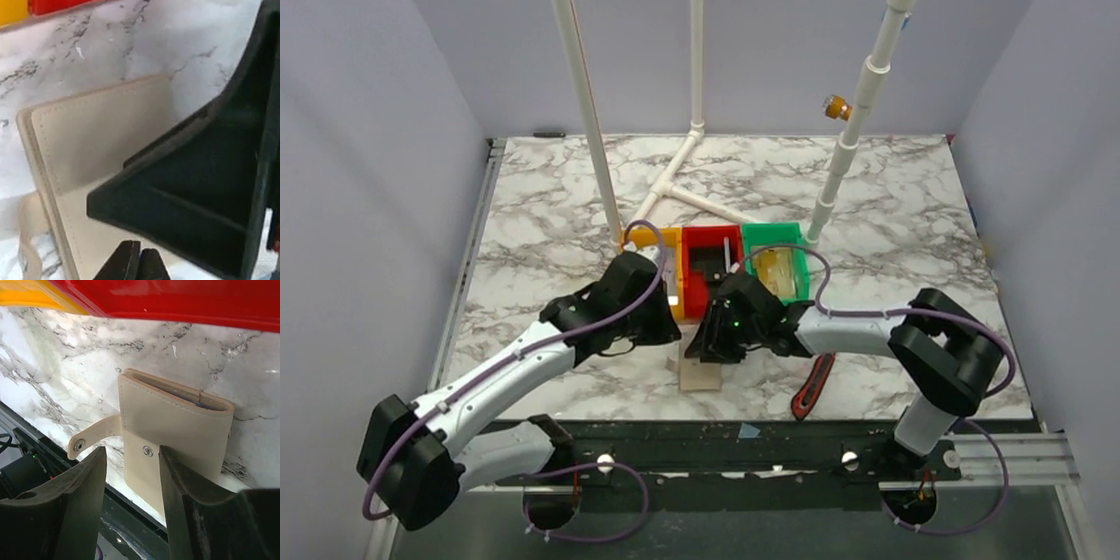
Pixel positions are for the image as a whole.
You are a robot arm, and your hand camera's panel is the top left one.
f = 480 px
From the viewpoint of this photo, the point at (34, 37) is 9.1in away.
When the point at (223, 60) and the point at (246, 155) are compared by camera distance, the farther is the point at (223, 60).
The estimated depth of the card holder near (90, 139) from the camera is 9.9in.
From the lens, the point at (96, 246) is about 10.3in away.
Seen from the camera, the point at (185, 28) lies at a depth of 10.4in.
Out of the point at (207, 18) and the point at (178, 148), closest to the camera is the point at (178, 148).
A string stretched from the point at (207, 18) to the point at (96, 246) would measure 5.5in.
